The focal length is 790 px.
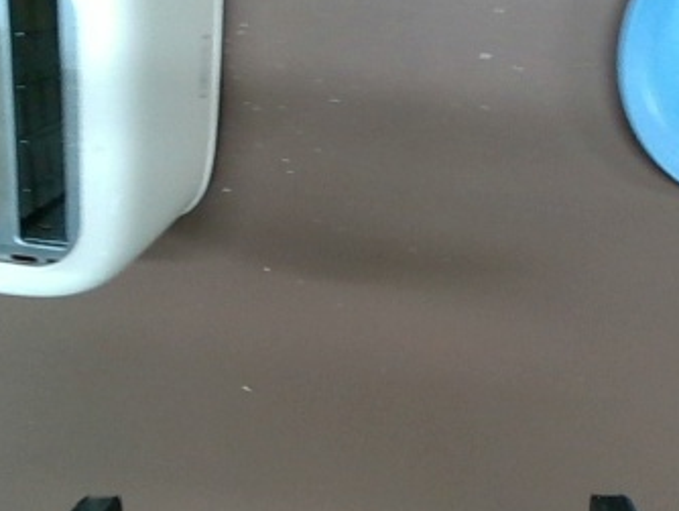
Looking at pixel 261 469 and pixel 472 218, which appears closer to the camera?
pixel 472 218

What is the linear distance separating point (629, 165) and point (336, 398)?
0.275 metres

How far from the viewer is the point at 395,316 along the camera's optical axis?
0.577 meters

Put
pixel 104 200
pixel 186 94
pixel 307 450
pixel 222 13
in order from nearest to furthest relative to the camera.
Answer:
pixel 104 200
pixel 186 94
pixel 222 13
pixel 307 450

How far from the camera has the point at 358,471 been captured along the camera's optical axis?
63.0cm

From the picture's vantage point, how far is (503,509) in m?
0.628

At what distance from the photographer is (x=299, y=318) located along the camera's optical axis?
1.923 ft

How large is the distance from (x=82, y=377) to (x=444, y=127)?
33.8 cm

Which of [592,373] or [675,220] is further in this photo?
[592,373]

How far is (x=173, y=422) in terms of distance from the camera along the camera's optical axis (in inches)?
24.95

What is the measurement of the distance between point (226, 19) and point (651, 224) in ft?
1.041

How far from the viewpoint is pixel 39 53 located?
1.277ft

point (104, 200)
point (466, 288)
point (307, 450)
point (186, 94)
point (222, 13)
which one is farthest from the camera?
point (307, 450)

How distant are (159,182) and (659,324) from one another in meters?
0.360

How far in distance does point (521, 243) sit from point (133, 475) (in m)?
0.363

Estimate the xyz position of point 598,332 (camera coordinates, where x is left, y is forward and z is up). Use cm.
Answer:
(-18.8, 56.2, -5.6)

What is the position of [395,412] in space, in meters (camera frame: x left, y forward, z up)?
(-0.044, 0.606, -0.119)

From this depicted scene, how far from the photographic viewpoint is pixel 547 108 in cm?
50.7

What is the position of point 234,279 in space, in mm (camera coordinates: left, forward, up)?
(75, 581, -17)

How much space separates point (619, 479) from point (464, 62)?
0.345m

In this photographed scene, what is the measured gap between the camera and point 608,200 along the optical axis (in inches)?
20.66

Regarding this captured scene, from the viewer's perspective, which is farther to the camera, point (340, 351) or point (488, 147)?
point (340, 351)

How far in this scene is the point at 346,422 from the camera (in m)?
0.615
